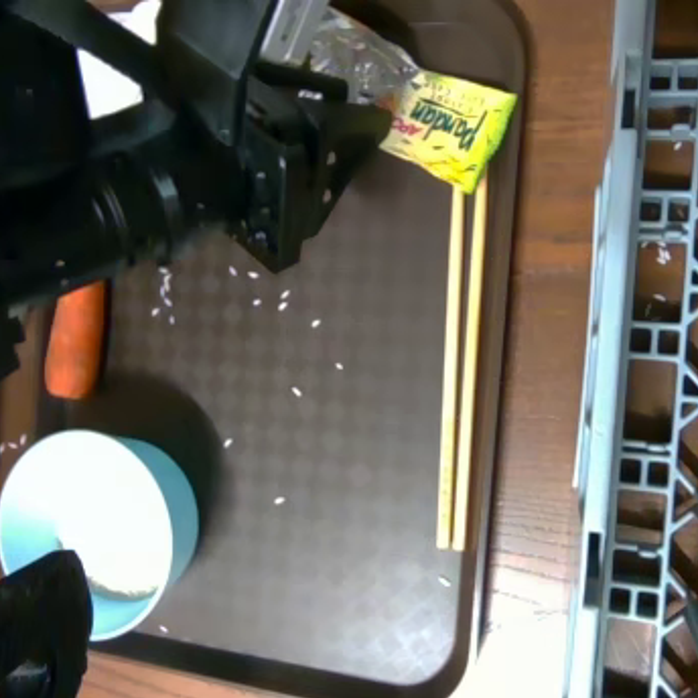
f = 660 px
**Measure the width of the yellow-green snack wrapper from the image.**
6.3 cm

